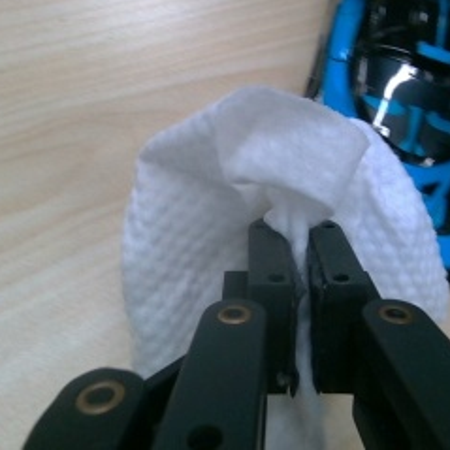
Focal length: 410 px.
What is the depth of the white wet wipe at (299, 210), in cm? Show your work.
Real size ≈ 6.6 cm
Edges: (123, 246), (415, 188)
Apparent size = sqrt((415 - 123)^2 + (246 - 188)^2) = 298 px
Distance = focal length * real size / apparent size = 410 * 6.6 / 298 = 9.1 cm
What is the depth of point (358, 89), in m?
0.123
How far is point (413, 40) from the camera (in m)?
0.122
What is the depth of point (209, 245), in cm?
9.0
